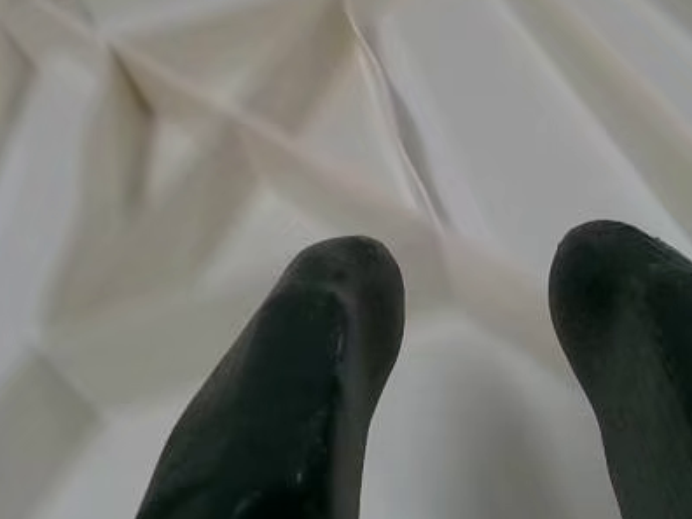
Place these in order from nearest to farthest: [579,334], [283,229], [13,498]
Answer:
[579,334] → [13,498] → [283,229]

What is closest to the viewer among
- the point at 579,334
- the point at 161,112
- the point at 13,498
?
the point at 579,334

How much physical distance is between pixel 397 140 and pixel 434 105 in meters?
0.024

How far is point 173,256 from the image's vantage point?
0.748ft

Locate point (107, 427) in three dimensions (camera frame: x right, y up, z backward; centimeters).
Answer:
(-6.2, -4.4, -19.7)

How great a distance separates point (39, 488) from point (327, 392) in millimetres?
152

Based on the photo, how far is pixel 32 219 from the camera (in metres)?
0.269

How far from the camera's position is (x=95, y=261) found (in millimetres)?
223

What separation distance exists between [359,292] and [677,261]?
36mm

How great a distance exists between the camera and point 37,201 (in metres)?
0.276

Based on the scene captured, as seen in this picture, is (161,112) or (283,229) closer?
(283,229)

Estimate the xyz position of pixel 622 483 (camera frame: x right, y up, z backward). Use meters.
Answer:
(0.031, -0.025, -0.079)

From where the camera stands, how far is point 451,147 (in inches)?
9.48

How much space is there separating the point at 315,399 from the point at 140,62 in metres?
0.289

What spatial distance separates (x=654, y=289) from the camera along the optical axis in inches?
2.85

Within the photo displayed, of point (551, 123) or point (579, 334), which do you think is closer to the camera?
point (579, 334)

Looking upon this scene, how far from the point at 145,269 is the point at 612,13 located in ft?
0.637

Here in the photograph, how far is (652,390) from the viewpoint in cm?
6.8

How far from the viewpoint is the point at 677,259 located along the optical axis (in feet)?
0.254

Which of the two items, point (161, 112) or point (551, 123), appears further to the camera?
point (161, 112)

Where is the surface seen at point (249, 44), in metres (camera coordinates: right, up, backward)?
(-0.043, 0.096, -0.318)

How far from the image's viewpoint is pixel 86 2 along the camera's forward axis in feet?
1.349

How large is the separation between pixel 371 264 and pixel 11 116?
11.58 inches
